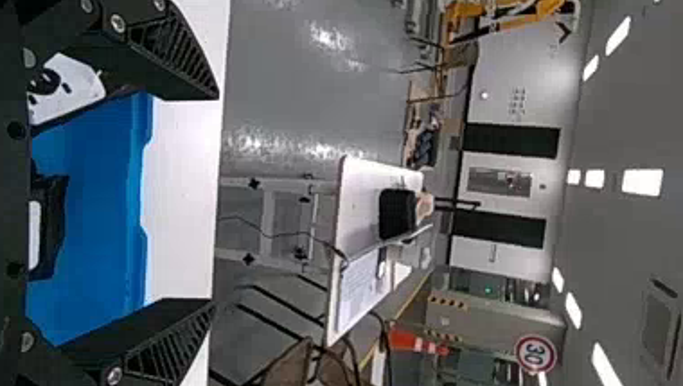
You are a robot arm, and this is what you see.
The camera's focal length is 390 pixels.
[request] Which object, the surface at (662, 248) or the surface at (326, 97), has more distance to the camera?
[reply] The surface at (662, 248)
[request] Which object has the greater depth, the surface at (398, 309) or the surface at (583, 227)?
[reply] The surface at (583, 227)
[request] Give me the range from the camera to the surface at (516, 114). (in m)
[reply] 9.19 metres
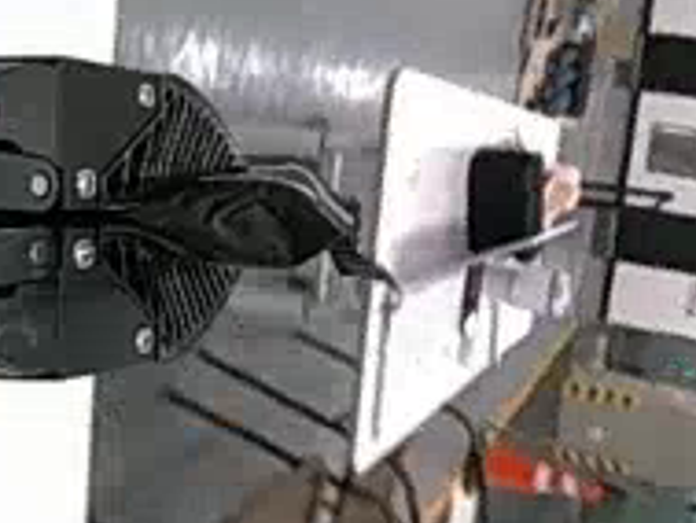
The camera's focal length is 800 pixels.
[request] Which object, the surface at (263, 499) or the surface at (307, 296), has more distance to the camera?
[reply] The surface at (263, 499)
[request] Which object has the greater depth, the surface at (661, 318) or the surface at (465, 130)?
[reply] The surface at (661, 318)
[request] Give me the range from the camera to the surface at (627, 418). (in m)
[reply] 7.71 metres
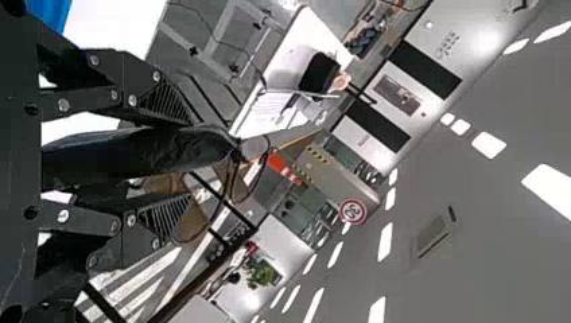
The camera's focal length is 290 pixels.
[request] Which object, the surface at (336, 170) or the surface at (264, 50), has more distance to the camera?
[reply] The surface at (336, 170)
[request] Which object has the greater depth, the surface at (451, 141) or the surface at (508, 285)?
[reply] The surface at (451, 141)
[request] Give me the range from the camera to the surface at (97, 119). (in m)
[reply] 0.49 metres
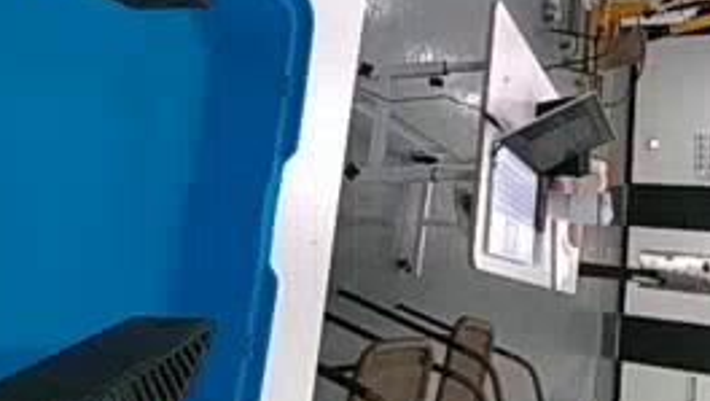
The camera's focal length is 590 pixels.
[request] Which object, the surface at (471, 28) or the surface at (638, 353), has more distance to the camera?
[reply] The surface at (638, 353)
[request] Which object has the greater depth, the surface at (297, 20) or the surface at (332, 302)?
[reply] The surface at (332, 302)
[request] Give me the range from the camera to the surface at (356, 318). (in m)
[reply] 2.22 metres
